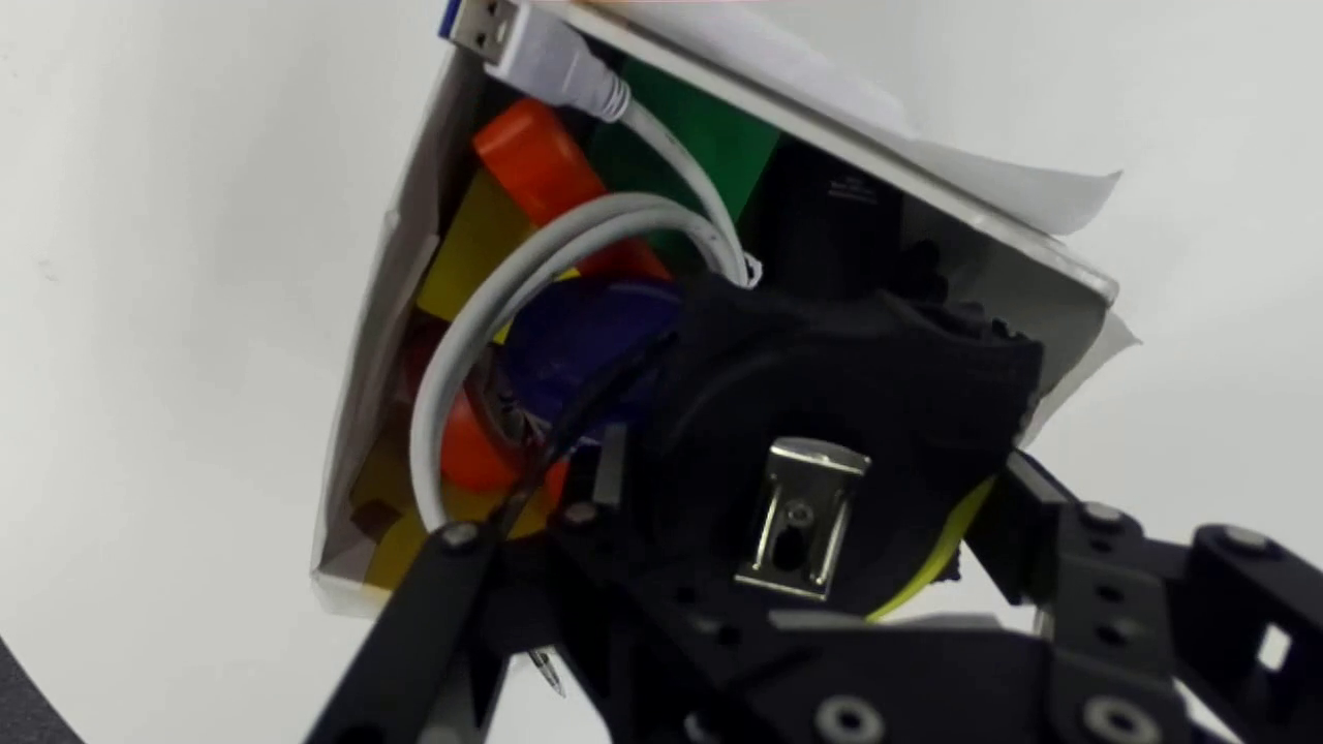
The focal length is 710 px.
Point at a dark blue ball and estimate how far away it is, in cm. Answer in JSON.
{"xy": [579, 341], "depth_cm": 19.7}
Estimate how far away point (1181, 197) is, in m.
0.275
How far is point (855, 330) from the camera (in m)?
0.133
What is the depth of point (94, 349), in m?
0.279
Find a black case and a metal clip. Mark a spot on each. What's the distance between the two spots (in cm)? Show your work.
Black case: pixel (920, 407), depth ≈ 13.5 cm
Metal clip: pixel (817, 466), depth ≈ 13.5 cm
Gap across the image ≈ 2.3 cm
Depth gap = 13.5 − 13.5 = 0.0 cm
Total distance = √(gap across the image² + depth gap²) = √(2.3² + 0.0²) = 2.3 cm
